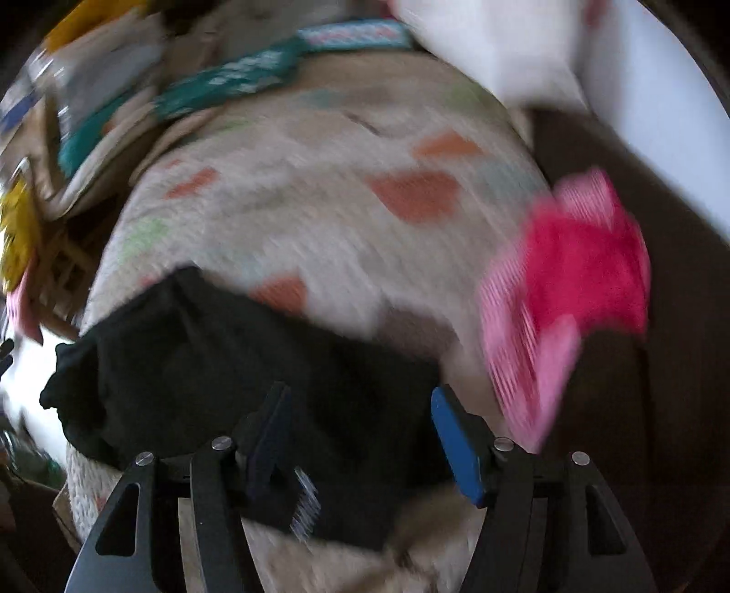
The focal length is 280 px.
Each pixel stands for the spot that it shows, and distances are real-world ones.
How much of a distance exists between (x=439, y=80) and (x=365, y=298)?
1.368 feet

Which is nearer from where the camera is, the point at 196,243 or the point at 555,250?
the point at 555,250

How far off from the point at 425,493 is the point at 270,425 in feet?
0.463

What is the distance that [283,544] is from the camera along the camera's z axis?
0.151 m

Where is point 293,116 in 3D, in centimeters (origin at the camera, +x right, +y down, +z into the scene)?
(-11.2, -32.9, 37.2)

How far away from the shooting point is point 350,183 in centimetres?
27.8

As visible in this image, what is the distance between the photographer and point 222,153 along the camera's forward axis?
1.139 ft

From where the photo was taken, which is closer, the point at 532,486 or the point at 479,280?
the point at 532,486

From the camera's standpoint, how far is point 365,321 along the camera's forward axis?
0.752ft

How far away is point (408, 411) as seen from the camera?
7.29 inches

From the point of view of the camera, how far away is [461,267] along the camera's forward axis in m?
0.235

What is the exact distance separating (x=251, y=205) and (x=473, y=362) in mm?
283

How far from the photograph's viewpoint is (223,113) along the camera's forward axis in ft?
1.257

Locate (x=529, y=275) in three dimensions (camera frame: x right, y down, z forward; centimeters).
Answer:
(13.9, -3.2, 20.1)

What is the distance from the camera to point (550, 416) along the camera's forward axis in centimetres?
15.4

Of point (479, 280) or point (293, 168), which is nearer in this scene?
point (479, 280)

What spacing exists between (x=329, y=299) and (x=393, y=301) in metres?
0.055

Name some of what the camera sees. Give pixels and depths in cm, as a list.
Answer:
- pink cloth [580, 283]: 16.6 cm
